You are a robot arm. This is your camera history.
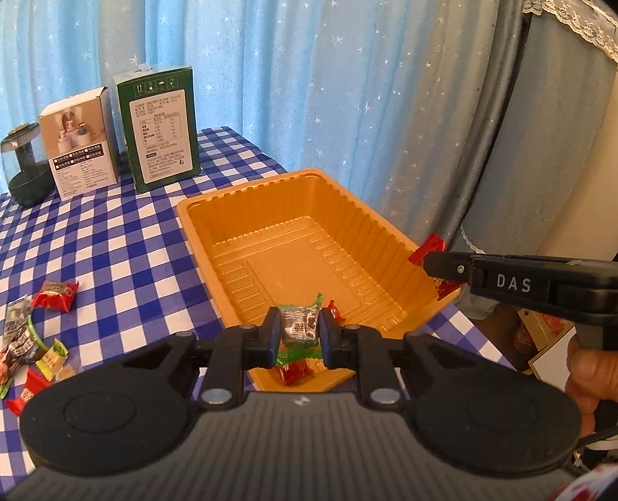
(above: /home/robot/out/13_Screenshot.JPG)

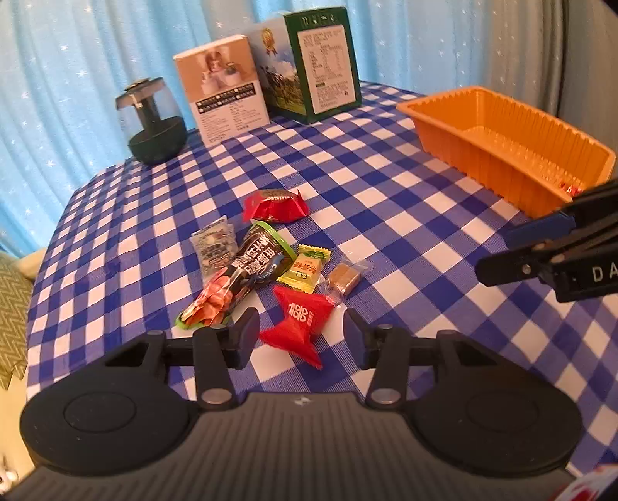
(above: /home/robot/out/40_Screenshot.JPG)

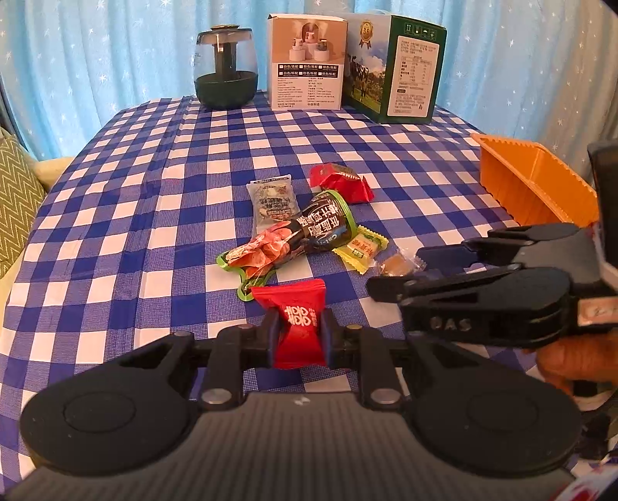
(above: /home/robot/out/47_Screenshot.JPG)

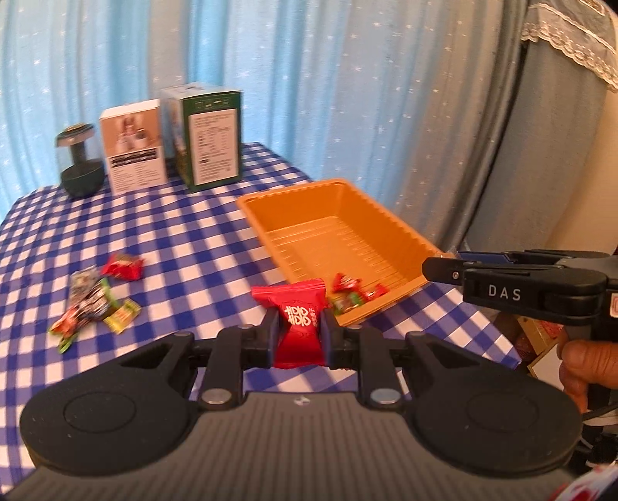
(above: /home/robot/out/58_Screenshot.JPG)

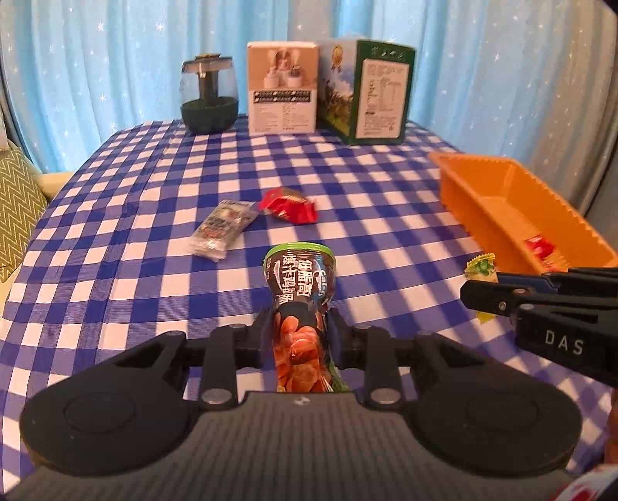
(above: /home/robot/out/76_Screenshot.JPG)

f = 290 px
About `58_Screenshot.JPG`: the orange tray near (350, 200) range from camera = 19.9 inches
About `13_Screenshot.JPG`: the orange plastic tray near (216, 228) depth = 14.2 inches
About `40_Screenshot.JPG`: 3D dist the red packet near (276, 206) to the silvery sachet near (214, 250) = 3.0 inches
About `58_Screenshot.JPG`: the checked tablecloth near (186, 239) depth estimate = 17.8 inches
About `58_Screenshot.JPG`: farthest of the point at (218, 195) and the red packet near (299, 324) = the point at (218, 195)
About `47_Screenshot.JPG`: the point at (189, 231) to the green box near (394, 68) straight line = 16.0 inches
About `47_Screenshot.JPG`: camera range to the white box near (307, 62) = 17.2 inches
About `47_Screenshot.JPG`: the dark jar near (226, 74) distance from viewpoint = 18.4 inches
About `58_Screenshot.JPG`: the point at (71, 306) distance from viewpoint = 11.1 inches
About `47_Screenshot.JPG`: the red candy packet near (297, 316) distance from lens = 5.7 inches
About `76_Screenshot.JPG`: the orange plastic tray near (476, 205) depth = 11.3 inches
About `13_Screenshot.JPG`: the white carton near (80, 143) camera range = 15.3 inches
